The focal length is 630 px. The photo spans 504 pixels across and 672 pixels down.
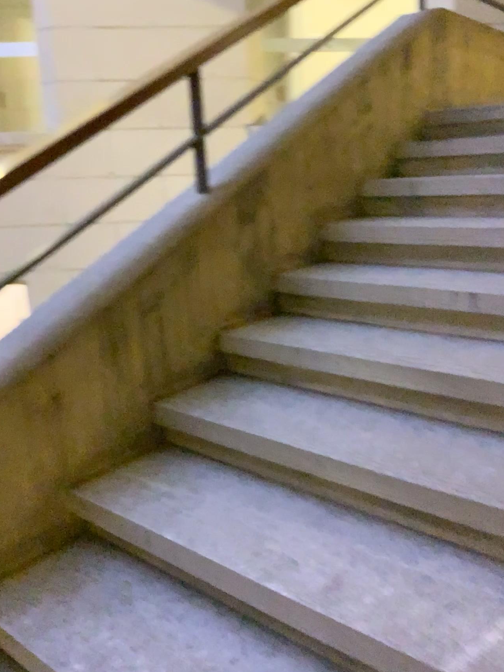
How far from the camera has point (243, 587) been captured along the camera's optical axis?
137 centimetres

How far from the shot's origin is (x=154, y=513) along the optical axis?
5.23 feet

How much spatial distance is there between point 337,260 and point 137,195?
86 centimetres

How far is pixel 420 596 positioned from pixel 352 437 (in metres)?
0.46

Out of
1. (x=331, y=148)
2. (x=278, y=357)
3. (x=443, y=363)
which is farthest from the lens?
(x=331, y=148)

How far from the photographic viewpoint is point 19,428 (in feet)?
5.47

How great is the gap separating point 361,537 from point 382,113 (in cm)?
216

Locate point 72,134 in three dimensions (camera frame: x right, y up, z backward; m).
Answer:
(-0.51, 0.57, -1.77)

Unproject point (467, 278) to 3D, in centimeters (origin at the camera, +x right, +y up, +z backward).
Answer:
(69, 19, -202)

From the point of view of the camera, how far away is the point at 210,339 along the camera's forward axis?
2193mm

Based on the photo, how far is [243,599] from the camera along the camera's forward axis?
1410 mm

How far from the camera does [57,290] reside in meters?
1.89

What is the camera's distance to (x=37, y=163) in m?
1.70

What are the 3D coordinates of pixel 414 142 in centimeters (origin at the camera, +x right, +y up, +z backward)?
(79, 94, -307)

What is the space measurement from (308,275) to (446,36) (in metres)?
2.05

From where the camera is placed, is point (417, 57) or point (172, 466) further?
point (417, 57)

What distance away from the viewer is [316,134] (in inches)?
101

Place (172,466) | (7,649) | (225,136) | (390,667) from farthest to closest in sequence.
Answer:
1. (225,136)
2. (172,466)
3. (7,649)
4. (390,667)

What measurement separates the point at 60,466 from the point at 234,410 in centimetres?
52

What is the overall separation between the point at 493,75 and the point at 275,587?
3643 mm

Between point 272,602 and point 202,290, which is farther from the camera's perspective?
point 202,290

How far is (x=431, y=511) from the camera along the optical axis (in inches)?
56.0

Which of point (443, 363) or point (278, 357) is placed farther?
point (278, 357)
